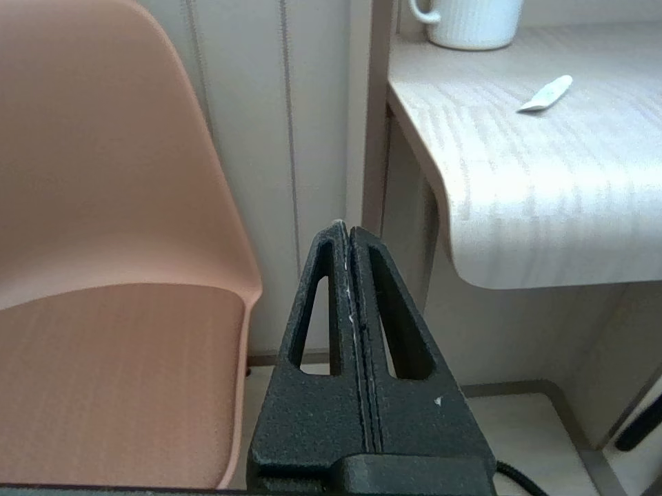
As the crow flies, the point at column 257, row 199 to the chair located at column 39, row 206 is 286 mm.
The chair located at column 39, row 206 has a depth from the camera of 539 mm.
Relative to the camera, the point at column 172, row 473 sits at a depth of 423 mm.
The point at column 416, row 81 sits 384 mm from the camera.
